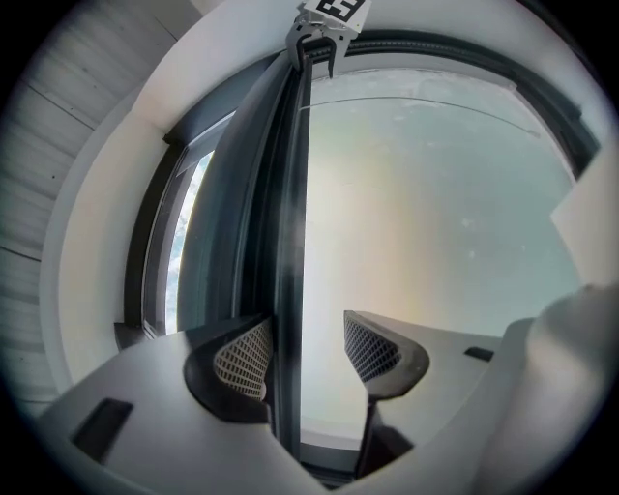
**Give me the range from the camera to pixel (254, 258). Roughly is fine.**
Depth: 9cm.

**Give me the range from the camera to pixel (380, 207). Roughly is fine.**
Depth: 16cm.

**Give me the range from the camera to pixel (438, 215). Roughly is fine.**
Depth: 13cm.

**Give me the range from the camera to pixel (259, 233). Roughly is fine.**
Depth: 10cm.

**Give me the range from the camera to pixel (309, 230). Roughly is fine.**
Depth: 18cm.

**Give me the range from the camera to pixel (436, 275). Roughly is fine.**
Depth: 12cm.

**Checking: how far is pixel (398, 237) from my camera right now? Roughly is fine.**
14cm from the camera.

